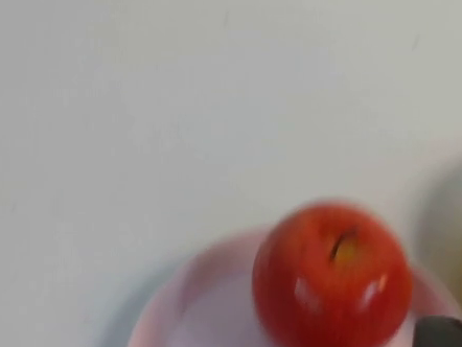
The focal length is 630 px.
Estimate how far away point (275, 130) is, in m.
0.445
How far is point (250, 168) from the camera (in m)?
0.426
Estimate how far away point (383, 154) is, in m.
0.430
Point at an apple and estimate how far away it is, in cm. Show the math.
Location: (330, 277)
Edges: (252, 281), (411, 281)
Size in the image = 411 - 252 = 159 px
True size ≈ 7.6 cm
Depth = focal length × true size / size in the image = 630 × 7.6 / 159 = 30.1 cm
